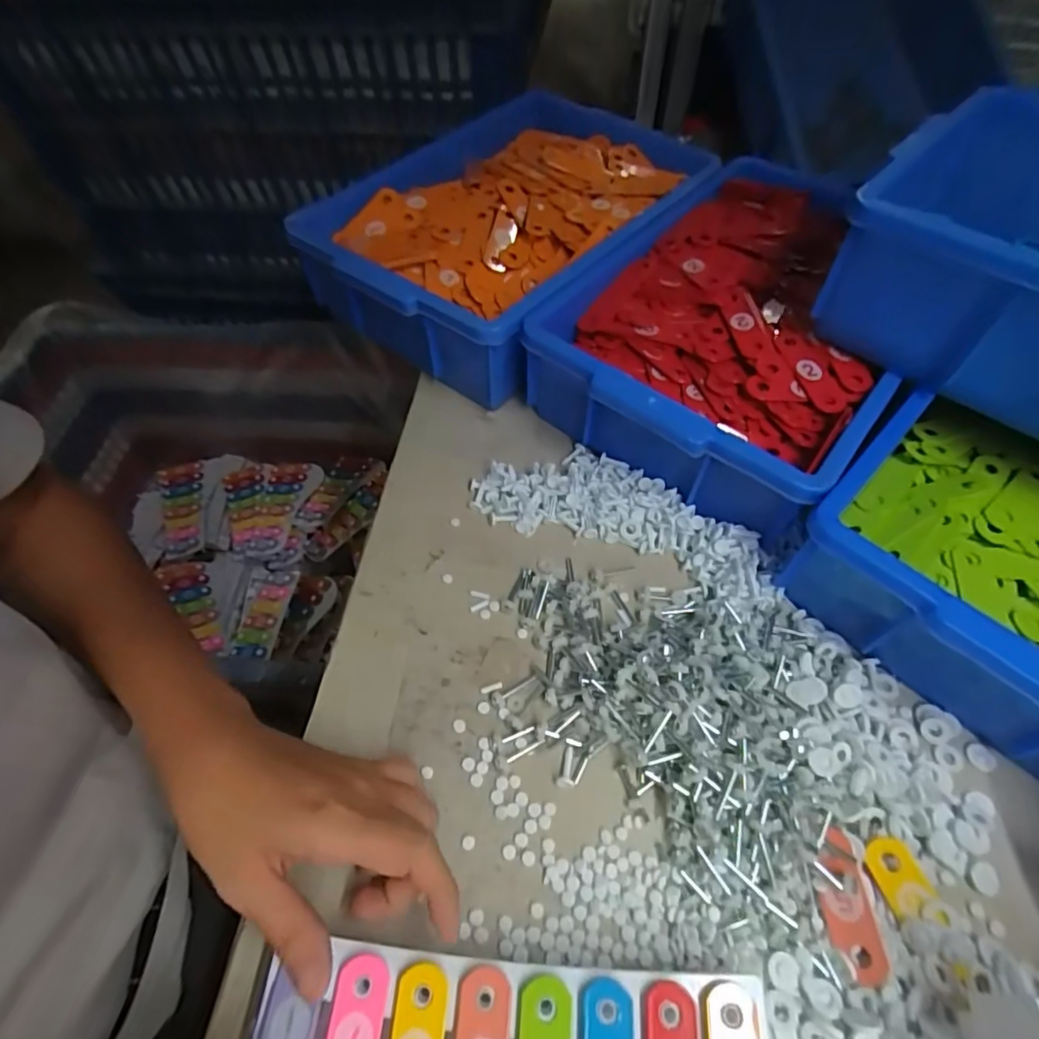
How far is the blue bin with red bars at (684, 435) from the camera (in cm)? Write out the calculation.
Edge pixels: (842, 186), (647, 475)
Actual size ≈ 29.7 cm
Apparent size = sqrt((842 - 647)^2 + (475 - 186)^2) = 349 px
Focal length ≈ 560 px
Depth = focal length * actual size / apparent size = 560 * 29.7 / 349 = 47.7 cm
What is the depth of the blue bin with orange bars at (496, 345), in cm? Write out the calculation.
Edge pixels: (604, 111), (391, 351)
Actual size ≈ 31.8 cm
Apparent size = sqrt((604 - 391)^2 + (351 - 111)^2) = 321 px
Depth = focal length * actual size / apparent size = 560 * 31.8 / 321 = 55.5 cm
